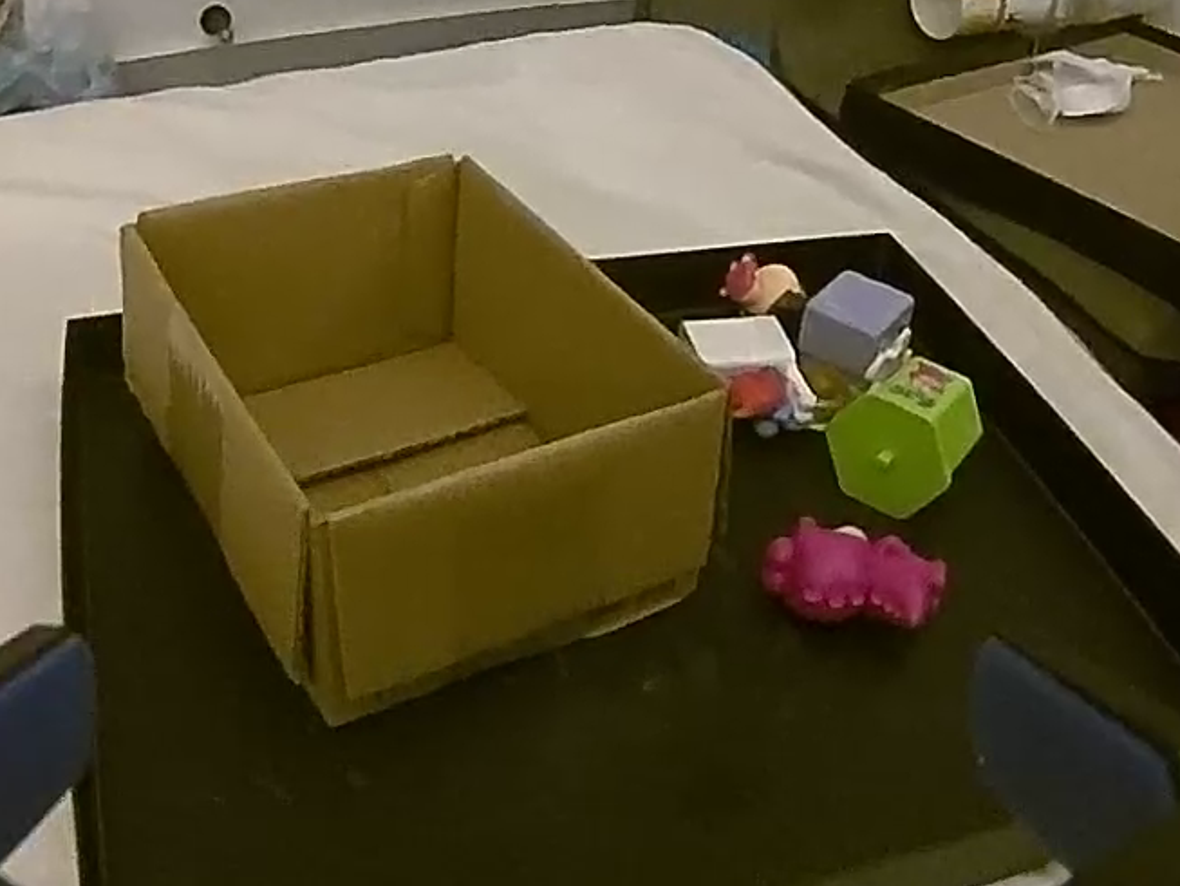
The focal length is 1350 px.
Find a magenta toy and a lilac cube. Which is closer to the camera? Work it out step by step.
Magenta toy: pixel (853, 574), depth ≈ 49.8 cm
Lilac cube: pixel (861, 319), depth ≈ 62.0 cm
Compare the depths: 49.8 < 62.0
Closer: magenta toy
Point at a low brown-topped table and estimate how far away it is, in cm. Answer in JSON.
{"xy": [1150, 152], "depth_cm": 93.4}
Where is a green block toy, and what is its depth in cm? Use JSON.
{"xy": [904, 436], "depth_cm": 55.5}
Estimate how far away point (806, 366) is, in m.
0.63
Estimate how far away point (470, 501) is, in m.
0.42
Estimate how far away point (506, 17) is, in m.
2.05
